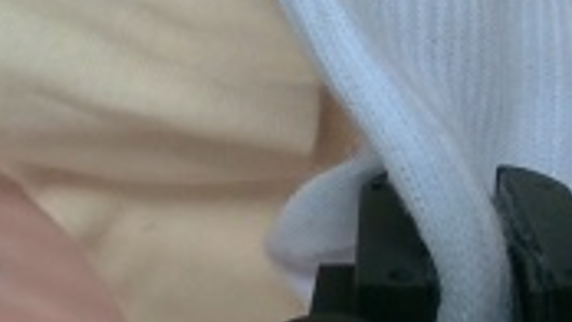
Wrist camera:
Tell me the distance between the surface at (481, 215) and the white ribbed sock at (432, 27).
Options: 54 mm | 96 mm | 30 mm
30 mm
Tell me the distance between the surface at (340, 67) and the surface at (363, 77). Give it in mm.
3 mm
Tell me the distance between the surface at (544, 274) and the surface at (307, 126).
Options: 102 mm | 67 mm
67 mm
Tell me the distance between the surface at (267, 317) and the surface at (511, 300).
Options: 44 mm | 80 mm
80 mm
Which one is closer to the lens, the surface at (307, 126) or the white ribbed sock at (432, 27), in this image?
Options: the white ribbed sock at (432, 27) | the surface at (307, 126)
the white ribbed sock at (432, 27)
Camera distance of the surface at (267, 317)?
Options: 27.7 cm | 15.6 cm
15.6 cm
